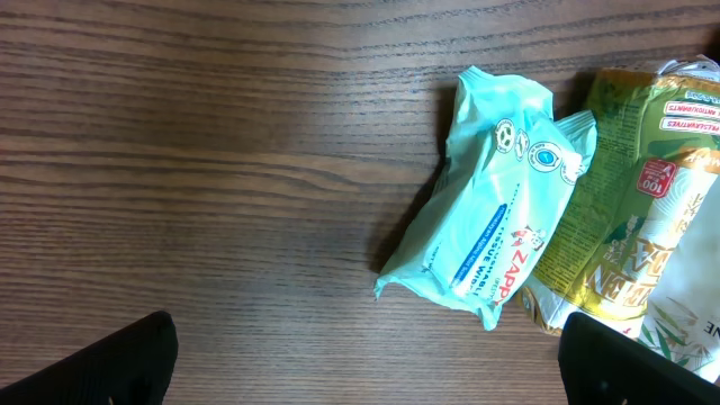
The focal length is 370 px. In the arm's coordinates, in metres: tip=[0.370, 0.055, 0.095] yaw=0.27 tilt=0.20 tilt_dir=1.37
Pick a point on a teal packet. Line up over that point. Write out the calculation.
Teal packet: at (519, 156)
Where the gripper would land: (341, 213)
Gap right in the image ≈ 0.076 m
Gap up in the image ≈ 0.035 m
Image right, in the arm's axes = (cos(yaw), sin(yaw)) = (cos(0.27), sin(0.27)) = (0.964, 0.267)
Image up, in the arm's axes = (-sin(yaw), cos(yaw)) = (-0.267, 0.964)
Move = gap right × image right + gap up × image up = 0.076 × (0.964, 0.267) + 0.035 × (-0.267, 0.964) = (0.064, 0.054) m
New position = tip + move = (0.370, 0.055) + (0.064, 0.054) = (0.434, 0.109) m
Length of the move = √(0.064² + 0.054²) = 0.084 m
Lined up before the move (within 0.02 m)? 0.084 ≥ 0.02, so no
